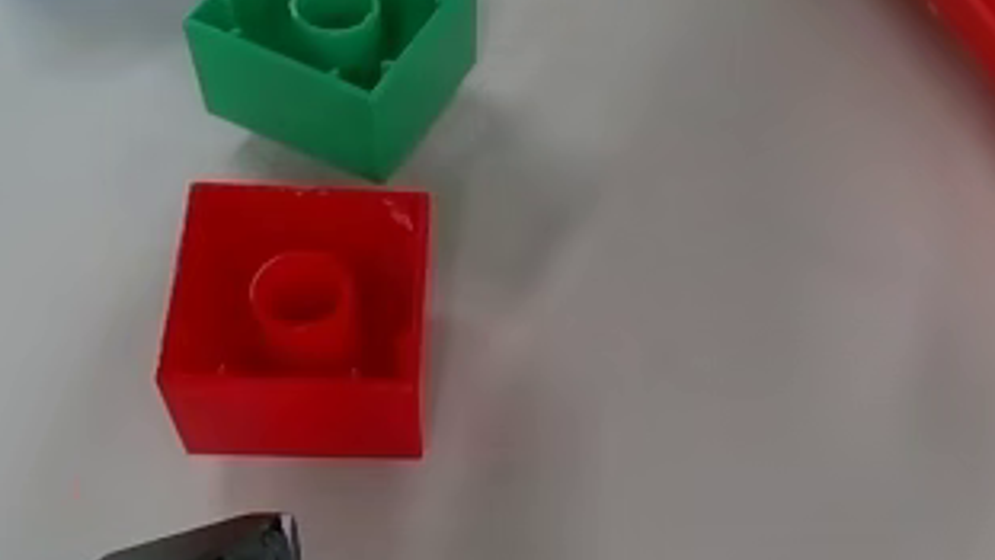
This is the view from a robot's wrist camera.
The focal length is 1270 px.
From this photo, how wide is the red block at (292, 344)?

3.2 cm

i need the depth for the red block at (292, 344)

16.0 cm

